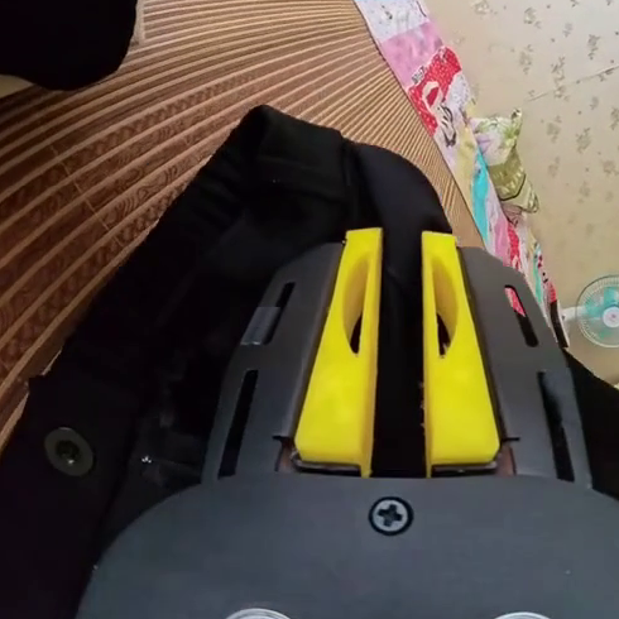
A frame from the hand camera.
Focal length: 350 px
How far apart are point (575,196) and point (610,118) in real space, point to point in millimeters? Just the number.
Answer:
476
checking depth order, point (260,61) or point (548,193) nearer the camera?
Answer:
point (260,61)
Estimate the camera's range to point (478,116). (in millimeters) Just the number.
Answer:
1316
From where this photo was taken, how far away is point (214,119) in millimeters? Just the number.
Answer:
307
